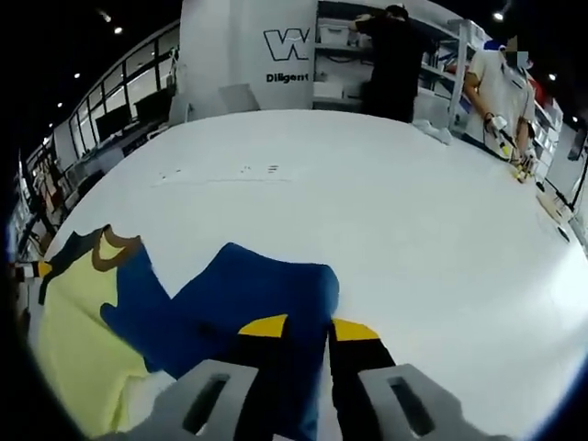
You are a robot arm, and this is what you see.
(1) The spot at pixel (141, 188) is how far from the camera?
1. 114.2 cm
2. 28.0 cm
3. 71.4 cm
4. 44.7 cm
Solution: 2
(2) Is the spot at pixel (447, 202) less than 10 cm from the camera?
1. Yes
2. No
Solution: 2
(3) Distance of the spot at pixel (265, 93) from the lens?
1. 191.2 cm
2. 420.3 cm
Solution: 1
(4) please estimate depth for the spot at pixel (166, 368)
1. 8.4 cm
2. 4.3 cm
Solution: 1
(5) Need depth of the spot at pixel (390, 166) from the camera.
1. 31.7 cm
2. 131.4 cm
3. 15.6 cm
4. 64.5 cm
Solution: 1
